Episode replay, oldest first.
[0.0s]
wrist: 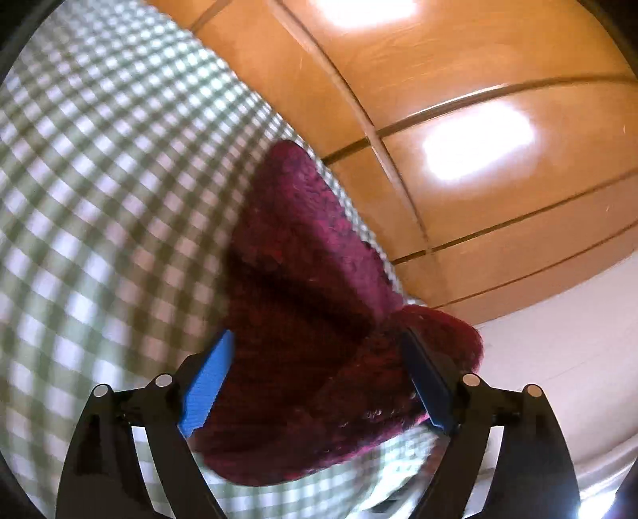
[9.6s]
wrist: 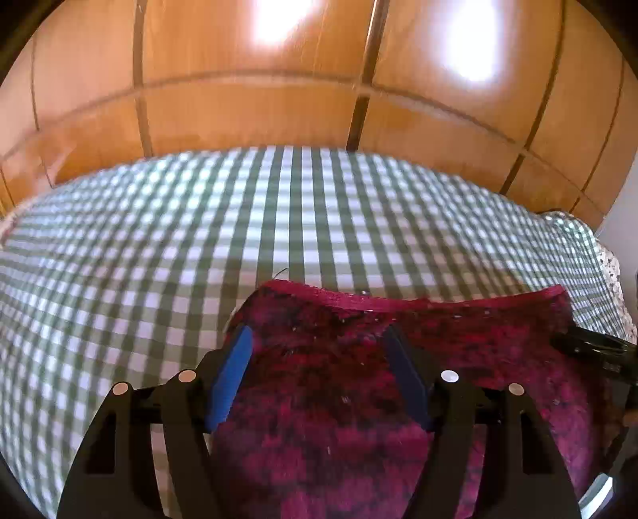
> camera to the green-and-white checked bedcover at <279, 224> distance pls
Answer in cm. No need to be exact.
27
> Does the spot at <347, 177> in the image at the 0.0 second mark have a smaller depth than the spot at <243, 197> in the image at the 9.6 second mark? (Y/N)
N
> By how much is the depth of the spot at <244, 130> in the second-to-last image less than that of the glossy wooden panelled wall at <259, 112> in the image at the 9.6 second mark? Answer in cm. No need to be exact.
5
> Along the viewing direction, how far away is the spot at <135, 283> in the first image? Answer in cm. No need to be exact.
14
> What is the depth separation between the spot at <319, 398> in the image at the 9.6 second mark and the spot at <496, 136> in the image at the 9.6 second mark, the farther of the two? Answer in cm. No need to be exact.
18
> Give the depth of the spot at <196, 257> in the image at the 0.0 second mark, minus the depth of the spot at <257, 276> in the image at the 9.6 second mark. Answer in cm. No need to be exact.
-3
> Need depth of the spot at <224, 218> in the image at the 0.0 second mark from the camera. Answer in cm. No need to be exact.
23
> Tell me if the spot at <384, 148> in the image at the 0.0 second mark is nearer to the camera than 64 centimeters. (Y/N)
Y
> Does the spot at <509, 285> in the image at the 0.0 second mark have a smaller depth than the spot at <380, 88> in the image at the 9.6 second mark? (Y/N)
N
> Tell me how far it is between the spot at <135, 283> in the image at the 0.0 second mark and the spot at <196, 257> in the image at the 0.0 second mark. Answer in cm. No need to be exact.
6
